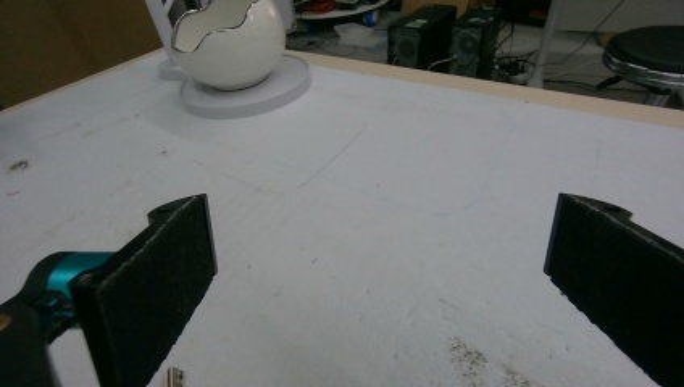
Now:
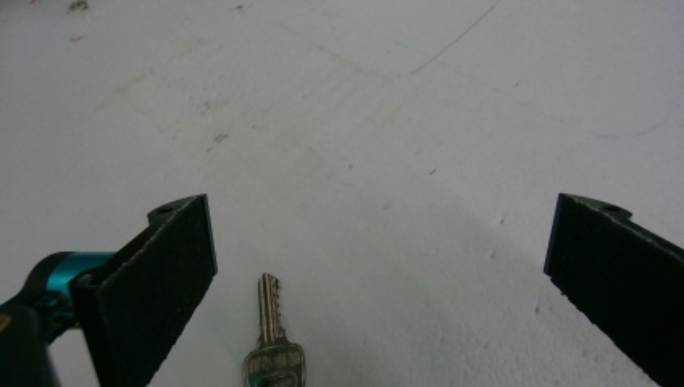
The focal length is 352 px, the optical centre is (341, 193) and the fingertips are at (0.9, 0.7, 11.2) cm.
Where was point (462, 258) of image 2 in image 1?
[336, 325]
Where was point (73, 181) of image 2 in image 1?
out of view
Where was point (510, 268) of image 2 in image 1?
[374, 326]
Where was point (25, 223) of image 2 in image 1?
out of view
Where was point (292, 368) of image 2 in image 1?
out of view
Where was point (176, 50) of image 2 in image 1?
[106, 192]
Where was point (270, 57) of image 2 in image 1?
[187, 188]
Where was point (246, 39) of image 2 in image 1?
[167, 177]
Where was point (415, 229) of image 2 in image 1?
[300, 308]
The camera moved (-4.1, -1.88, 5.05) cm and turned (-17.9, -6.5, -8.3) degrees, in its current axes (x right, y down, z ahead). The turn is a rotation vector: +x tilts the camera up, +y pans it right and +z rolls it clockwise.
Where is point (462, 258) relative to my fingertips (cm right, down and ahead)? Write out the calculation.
Match in image 1: (336, 325)
Lens distortion: small
Without the rotation = (336, 325) rotated by (17.9, 6.5, 8.3) degrees = (365, 211)
Disparity in x = 365 - 462 = -97 px
Pixels from centre = 365 - 341 = 24 px
Depth = (focal length * move right - pixels from centre * move ahead) / disparity = (352 * (-4.1) - 24 * 5.05) / (-97) = (-1443.2 - 121.2) / (-97) = -1564.4 / (-97) = 16.1 cm
Right of the camera = (x - centre x) * depth / focal length = (462 - 341) * 16.1 / 352 = 5.5 cm
Down from the camera = (y - centre y) * depth / focal length = (258 - 193) * 16.1 / 352 = 3.0 cm
Offset = (right, down, depth) - fingertips = (5.5, 3.0, 16.1) - (0.9, 0.7, 11.2) = (4.6, 2.3, 4.9) cm
Is that point where the fingertips would close? no
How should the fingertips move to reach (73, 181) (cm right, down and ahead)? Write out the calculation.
Match in image 1: out of view, so can't triangulate
Depth by eye: about 20.7 cm
Right of the camera: about -16.0 cm
Down from the camera: about -0.7 cm
Offset = (right, down, depth) - fingertips = (-16.0, -0.7, 20.7) - (0.9, 0.7, 11.2) = (-16.9, -1.4, 9.5) cm
Is that point where the fingertips would close? no
